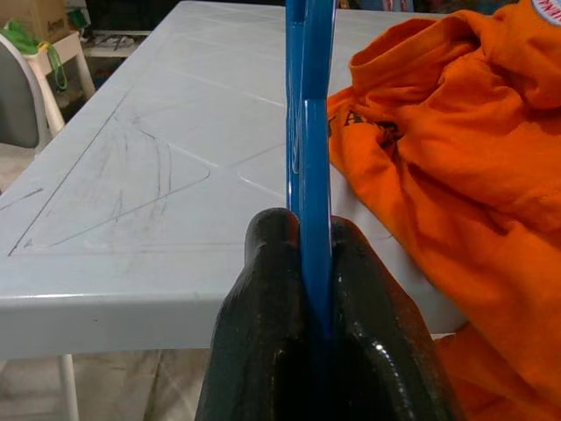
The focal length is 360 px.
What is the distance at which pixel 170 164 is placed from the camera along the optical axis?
9.44 inches

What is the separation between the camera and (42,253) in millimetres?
170

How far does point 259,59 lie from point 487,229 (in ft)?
1.208

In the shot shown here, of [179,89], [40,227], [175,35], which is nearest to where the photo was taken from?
[40,227]

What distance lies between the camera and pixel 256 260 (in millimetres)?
70

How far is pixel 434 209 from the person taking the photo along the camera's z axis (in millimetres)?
185

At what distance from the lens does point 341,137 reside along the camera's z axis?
0.753ft

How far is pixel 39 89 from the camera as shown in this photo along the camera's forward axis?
1.932ft

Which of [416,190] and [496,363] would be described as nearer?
[496,363]

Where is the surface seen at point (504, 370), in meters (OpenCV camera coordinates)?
(0.096, 0.071, 0.157)

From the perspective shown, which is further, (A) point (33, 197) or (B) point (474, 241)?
(A) point (33, 197)

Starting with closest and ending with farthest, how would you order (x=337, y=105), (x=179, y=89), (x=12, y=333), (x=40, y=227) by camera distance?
(x=12, y=333), (x=40, y=227), (x=337, y=105), (x=179, y=89)

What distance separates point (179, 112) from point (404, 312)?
289 mm

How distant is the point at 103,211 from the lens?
0.645 ft

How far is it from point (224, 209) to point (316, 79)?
13.6cm

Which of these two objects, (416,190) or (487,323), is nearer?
(487,323)

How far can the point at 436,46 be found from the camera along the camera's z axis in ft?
0.806

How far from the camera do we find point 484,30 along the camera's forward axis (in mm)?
229

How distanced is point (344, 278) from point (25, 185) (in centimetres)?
22.2

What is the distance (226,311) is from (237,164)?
0.617ft

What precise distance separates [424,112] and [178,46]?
376 mm

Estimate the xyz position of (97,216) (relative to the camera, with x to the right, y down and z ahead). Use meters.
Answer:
(-0.102, 0.003, 0.193)

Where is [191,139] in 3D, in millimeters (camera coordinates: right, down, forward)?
(-71, -54, 270)
